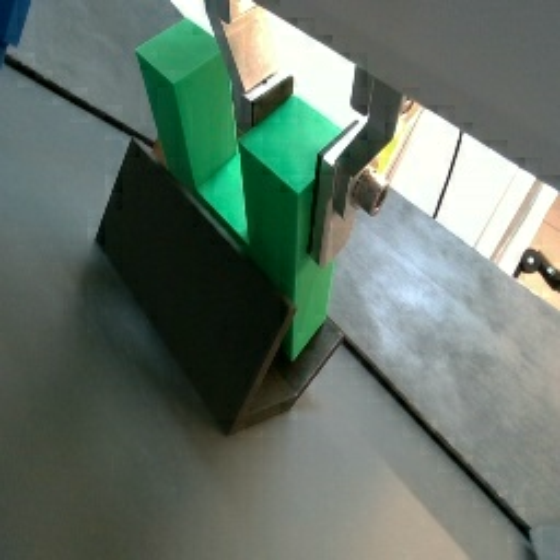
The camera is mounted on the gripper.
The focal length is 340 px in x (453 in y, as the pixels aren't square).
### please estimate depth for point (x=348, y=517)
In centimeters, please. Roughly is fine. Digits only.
15

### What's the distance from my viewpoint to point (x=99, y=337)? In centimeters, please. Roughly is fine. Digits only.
14

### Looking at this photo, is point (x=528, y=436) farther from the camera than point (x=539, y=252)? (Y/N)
N

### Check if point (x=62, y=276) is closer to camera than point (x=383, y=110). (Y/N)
N

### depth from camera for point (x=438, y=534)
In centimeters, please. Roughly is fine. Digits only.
19

